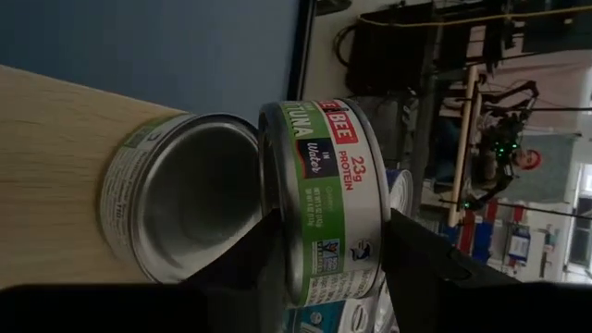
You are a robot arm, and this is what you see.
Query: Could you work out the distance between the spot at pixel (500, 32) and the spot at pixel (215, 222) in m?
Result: 2.85
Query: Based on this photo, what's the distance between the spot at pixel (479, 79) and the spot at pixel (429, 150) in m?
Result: 0.72
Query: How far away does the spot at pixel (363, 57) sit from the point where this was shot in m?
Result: 2.32
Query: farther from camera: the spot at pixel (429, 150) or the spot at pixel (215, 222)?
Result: spot at pixel (429, 150)
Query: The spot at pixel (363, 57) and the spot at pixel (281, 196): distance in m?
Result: 2.45
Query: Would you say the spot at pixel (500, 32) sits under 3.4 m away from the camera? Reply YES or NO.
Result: YES
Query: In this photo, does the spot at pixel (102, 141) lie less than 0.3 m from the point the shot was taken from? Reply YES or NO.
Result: YES
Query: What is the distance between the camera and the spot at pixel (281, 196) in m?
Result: 0.09
